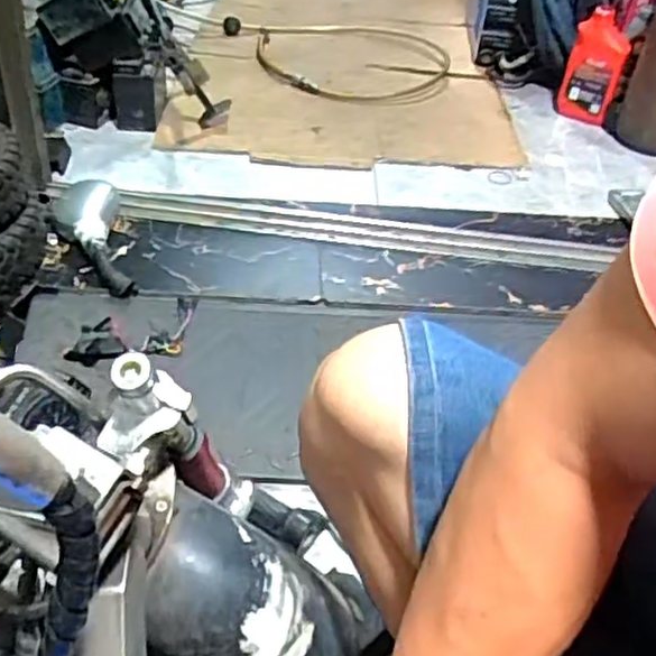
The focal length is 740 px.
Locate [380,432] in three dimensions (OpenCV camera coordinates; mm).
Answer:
(31, 61, 442)

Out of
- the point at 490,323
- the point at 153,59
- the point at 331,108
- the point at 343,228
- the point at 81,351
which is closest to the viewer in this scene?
the point at 81,351

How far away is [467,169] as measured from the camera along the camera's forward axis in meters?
1.40

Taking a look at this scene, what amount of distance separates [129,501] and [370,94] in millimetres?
1359

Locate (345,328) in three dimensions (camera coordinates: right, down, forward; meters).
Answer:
(0.025, -0.001, 1.065)

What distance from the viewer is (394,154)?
56.31 inches

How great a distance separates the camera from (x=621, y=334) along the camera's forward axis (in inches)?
12.67

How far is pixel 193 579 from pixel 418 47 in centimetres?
162.9

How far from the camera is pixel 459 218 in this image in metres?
1.27

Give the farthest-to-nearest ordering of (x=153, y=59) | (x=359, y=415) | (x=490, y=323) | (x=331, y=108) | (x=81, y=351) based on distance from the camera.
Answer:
(x=331, y=108) → (x=153, y=59) → (x=490, y=323) → (x=81, y=351) → (x=359, y=415)

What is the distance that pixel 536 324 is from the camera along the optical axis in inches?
43.15

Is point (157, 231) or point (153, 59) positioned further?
point (153, 59)

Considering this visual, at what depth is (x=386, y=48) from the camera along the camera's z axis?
181.2cm

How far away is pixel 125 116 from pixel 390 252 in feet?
1.97

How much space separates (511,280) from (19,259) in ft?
2.37

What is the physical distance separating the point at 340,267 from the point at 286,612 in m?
0.68

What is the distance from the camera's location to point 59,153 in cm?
134.4

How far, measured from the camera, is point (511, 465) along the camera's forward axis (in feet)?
1.20

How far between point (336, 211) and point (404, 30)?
91.1 cm

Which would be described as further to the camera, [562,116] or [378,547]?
[562,116]

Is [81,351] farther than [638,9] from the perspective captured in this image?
No

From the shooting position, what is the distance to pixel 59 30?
126.4 cm

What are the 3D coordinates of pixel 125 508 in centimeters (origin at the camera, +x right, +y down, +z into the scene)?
(-11.2, 9.9, 41.4)
